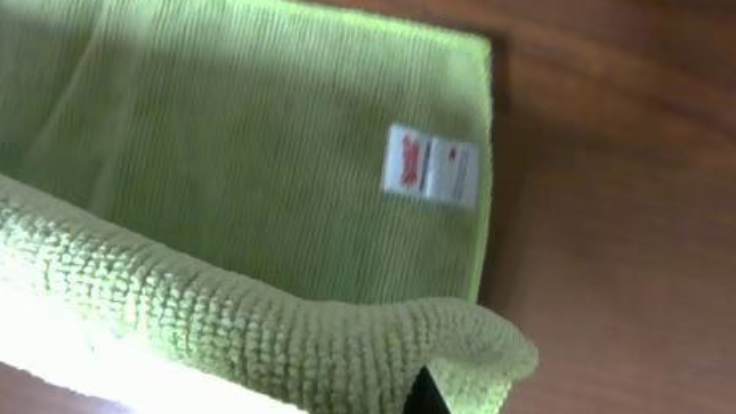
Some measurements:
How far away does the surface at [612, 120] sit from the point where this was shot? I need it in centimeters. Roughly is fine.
18 centimeters
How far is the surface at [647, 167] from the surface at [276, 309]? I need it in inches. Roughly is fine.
6 inches
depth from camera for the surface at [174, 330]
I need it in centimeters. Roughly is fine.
8 centimeters
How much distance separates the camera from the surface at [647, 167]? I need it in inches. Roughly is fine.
7 inches
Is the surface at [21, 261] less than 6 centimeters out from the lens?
no
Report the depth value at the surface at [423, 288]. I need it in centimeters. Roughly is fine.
18 centimeters
